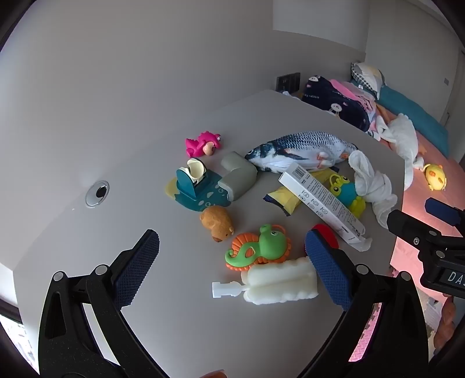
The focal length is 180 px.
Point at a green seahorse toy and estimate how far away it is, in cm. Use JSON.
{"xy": [249, 249], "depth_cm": 19.0}
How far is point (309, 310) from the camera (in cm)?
15.9
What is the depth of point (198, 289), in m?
0.183
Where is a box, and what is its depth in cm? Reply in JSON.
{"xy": [296, 179], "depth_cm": 22.0}
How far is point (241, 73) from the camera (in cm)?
42.5
